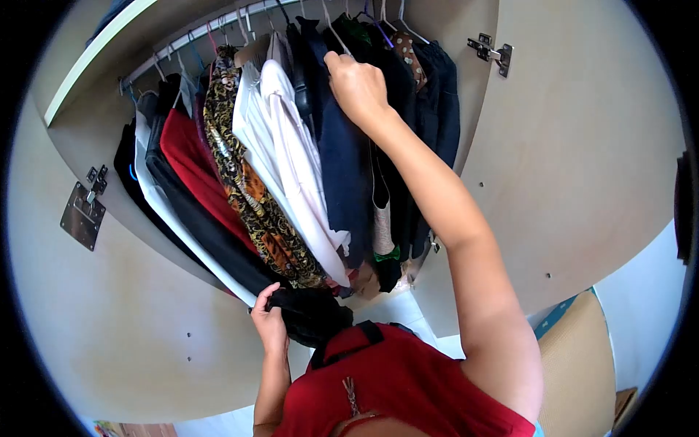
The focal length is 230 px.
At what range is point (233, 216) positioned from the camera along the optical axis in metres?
0.439

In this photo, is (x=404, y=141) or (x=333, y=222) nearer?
(x=404, y=141)

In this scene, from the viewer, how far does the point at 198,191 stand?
36.5 cm

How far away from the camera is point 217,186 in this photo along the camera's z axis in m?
0.398

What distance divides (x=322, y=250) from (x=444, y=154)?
1.339 ft

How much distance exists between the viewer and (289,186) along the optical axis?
42.1 cm

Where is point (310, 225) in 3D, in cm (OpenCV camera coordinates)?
(-9.2, 1.7, 53.0)

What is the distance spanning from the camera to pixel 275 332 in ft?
1.188

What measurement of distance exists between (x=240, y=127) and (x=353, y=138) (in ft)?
0.656

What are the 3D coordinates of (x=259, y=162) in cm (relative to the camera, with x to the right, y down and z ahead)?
(-16.7, -10.2, 38.3)

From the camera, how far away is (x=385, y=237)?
2.026 feet

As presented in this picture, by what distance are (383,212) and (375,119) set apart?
28.0 centimetres

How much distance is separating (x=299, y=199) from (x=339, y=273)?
359 mm

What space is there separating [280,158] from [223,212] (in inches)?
6.99

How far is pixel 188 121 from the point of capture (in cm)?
35.1

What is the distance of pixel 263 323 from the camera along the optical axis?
1.202ft

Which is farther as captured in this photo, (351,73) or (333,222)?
(333,222)

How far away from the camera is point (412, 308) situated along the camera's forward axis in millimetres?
1418

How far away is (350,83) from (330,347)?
0.486 metres

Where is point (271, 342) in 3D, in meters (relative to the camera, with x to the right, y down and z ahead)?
(-0.147, 0.235, 0.358)
